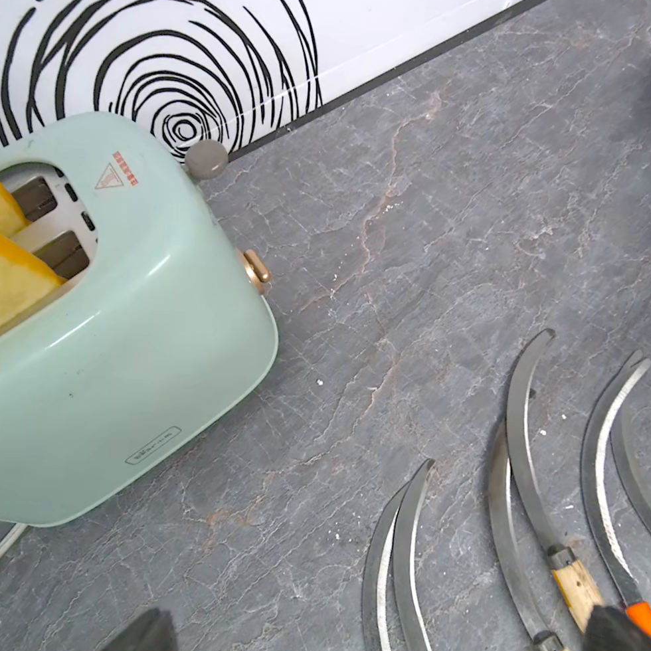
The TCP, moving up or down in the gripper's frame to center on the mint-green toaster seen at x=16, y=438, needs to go 0.04 m down.
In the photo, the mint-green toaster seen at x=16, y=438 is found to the left of the gripper.
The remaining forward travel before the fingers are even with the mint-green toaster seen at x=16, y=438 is 0.12 m.
